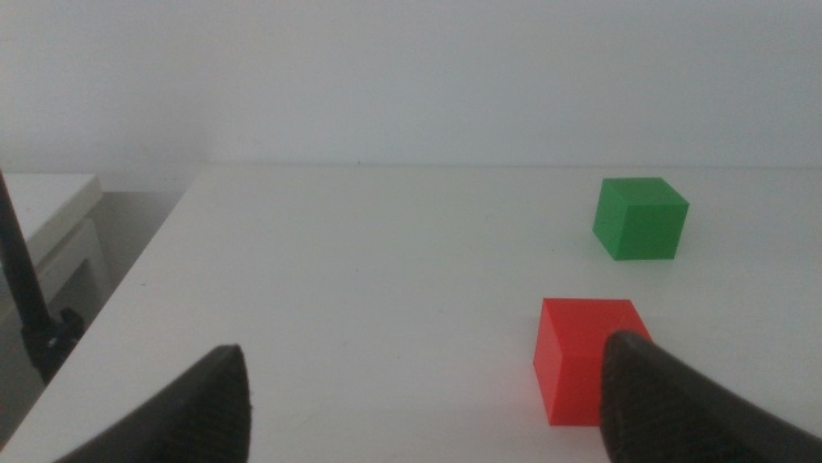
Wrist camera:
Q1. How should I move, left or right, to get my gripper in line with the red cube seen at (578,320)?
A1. right

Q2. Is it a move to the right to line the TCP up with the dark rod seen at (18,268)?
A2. no

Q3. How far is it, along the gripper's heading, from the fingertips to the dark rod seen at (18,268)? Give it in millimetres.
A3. about 303 millimetres

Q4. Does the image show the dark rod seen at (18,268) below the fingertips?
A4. no

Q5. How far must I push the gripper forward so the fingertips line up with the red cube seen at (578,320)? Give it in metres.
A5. about 0.186 metres

